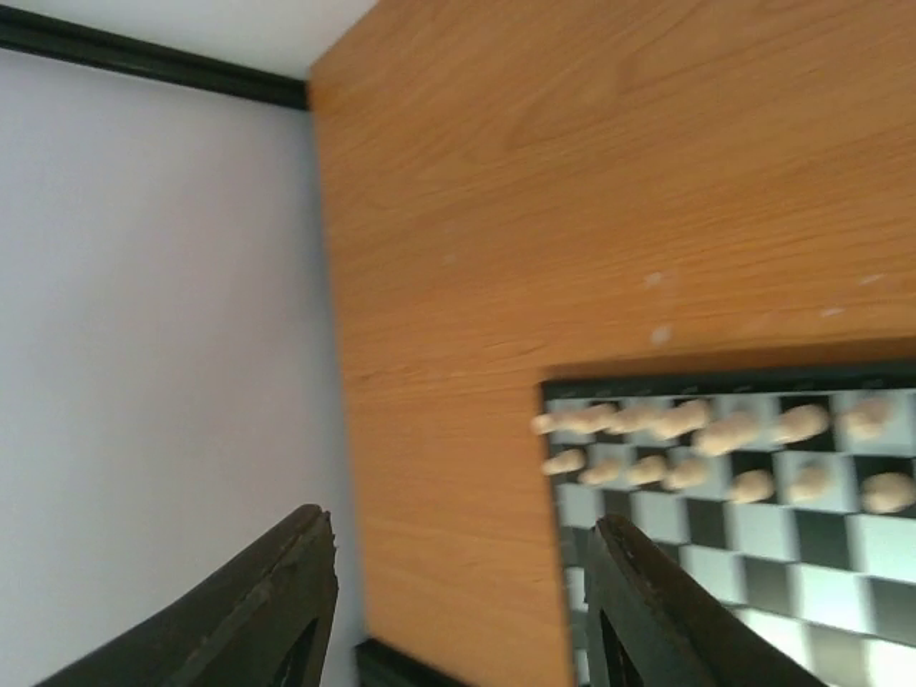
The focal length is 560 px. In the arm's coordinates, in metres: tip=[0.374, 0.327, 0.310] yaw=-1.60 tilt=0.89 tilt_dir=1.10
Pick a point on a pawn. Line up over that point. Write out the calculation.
Pawn: pixel (752, 487)
Where the gripper would land: (882, 372)
Offset right in the image ≈ -0.055 m
Offset up in the image ≈ -0.073 m
Image right, in the arm's axes = (cos(yaw), sin(yaw)) = (cos(-1.60), sin(-1.60)) = (-0.029, -1.000)
Image up, in the arm's axes = (-sin(yaw), cos(yaw)) = (1.000, -0.029)
Move = offset right · image right + offset up · image up = -0.055 · (-0.029, -1.000) + (-0.073) · (1.000, -0.029) = (-0.071, 0.057) m
New position = tip + move = (0.374, 0.327) + (-0.071, 0.057) = (0.303, 0.384) m
Length of the move = √((-0.071)² + 0.057²) = 0.091 m
Lined up before moving (within 0.02 m)? 0.091 ≥ 0.02, so no
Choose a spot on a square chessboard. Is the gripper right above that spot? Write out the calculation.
Square chessboard: pixel (816, 573)
Where the gripper would land: (882, 372)
Offset right in the image ≈ -0.021 m
Offset up in the image ≈ -0.114 m
Image right, in the arm's axes = (cos(yaw), sin(yaw)) = (cos(-1.60), sin(-1.60)) = (-0.029, -1.000)
Image up, in the arm's axes = (-sin(yaw), cos(yaw)) = (1.000, -0.029)
Move = offset right · image right + offset up · image up = -0.021 · (-0.029, -1.000) + (-0.114) · (1.000, -0.029) = (-0.113, 0.024) m
New position = tip + move = (0.374, 0.327) + (-0.113, 0.024) = (0.261, 0.351) m
Length of the move = √((-0.113)² + 0.024²) = 0.116 m
Lined up (within 0.02 m)? 0.116 ≥ 0.02, so no
